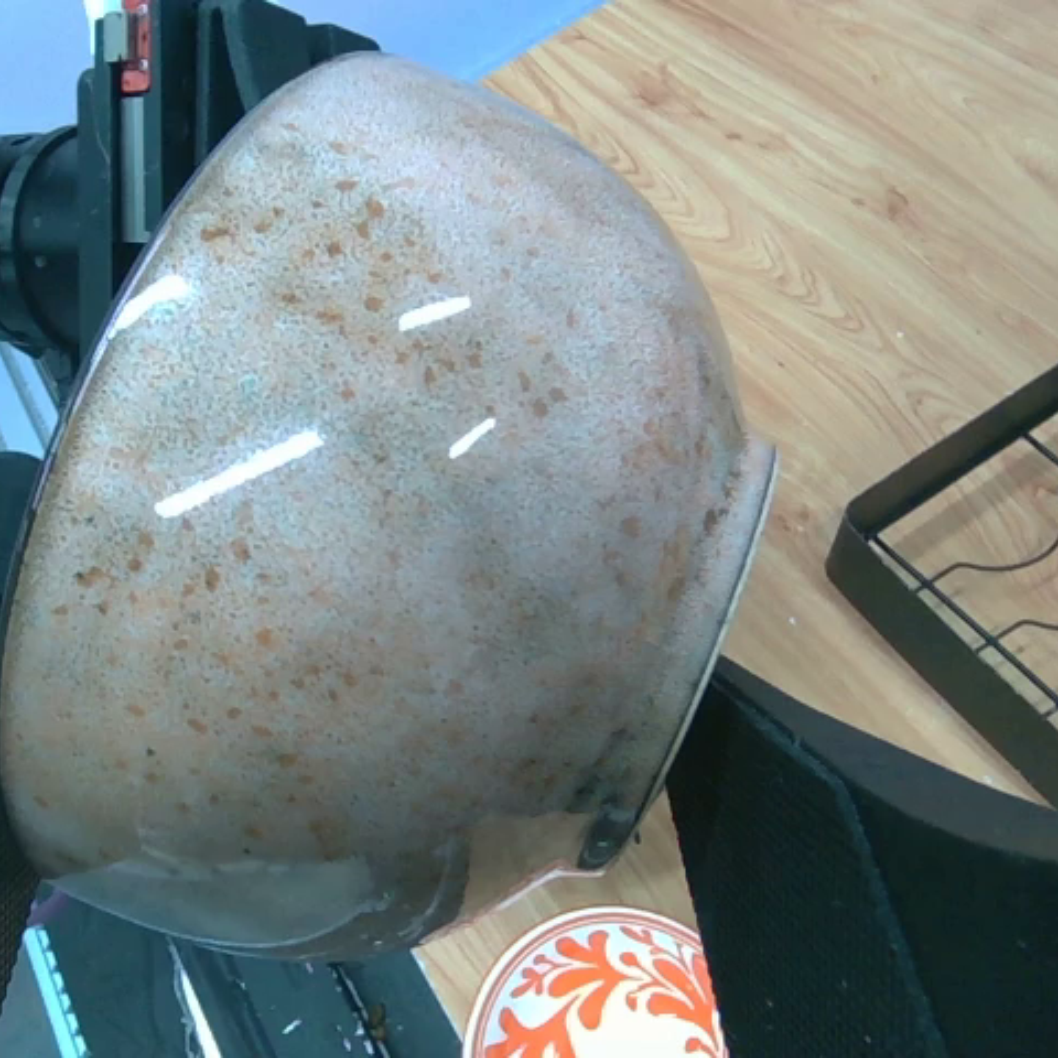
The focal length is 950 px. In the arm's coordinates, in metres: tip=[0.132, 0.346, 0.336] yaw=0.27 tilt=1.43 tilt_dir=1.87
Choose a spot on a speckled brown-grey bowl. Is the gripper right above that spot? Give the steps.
Speckled brown-grey bowl: at (395, 523)
Spot straight below the gripper: (545, 923)
Error right in the image ≈ 0.019 m (measured in the arm's xy plane; from this camera angle, the point appears left of the landing spot)
Error up in the image ≈ -0.015 m (measured in the arm's xy plane; from this camera angle, the point appears above the landing spot)
Image right, in the arm's axes = (cos(yaw), sin(yaw)) = (cos(0.27), sin(0.27)) = (0.964, 0.267)
Image up, in the arm's axes = (-sin(yaw), cos(yaw)) = (-0.267, 0.964)
Move = error right × image right + error up × image up = 0.019 × (0.964, 0.267) + (-0.015) × (-0.267, 0.964) = (0.022, -0.009) m
New position = tip + move = (0.132, 0.346) + (0.022, -0.009) = (0.154, 0.337) m
Length of the move = √(0.022² + (-0.009)²) = 0.024 m
Lined up (within 0.02 m)? 0.024 ≥ 0.02, so no
